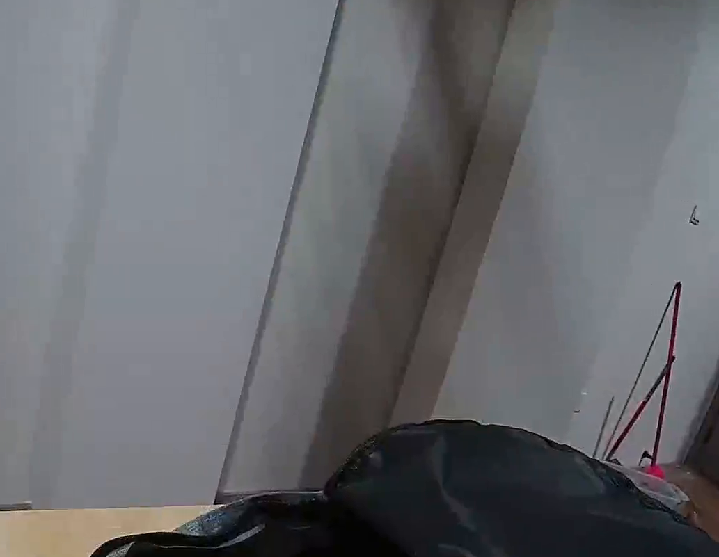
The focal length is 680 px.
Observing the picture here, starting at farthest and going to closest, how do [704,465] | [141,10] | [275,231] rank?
[704,465]
[275,231]
[141,10]

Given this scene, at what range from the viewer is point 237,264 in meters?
1.753

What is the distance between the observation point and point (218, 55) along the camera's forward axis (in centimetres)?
157.3

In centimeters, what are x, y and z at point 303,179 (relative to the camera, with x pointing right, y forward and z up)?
(-15.4, 203.7, 29.9)

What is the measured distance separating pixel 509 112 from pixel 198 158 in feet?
3.681

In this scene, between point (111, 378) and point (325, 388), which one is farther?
point (325, 388)

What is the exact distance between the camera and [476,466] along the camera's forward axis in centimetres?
43.8

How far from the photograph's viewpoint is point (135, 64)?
1.459 meters

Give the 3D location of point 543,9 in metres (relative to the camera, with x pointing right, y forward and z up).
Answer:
(0.584, 2.238, 0.845)

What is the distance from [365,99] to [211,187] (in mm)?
656

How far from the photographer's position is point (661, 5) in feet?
8.261

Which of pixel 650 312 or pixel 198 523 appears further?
pixel 650 312

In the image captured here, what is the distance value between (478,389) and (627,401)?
4.745ft

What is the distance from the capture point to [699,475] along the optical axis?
403.2cm

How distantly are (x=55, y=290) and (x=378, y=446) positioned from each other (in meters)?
1.418

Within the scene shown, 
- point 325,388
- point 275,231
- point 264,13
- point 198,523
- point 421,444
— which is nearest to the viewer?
point 198,523

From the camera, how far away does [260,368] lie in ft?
6.958

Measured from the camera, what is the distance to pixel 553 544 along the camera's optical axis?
0.358 metres

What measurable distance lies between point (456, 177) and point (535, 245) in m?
0.358

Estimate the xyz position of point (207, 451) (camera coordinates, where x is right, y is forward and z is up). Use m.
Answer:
(-0.420, 1.860, -0.483)

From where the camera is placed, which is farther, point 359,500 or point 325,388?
point 325,388

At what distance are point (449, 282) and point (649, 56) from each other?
109.1cm

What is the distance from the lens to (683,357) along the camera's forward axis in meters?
3.779
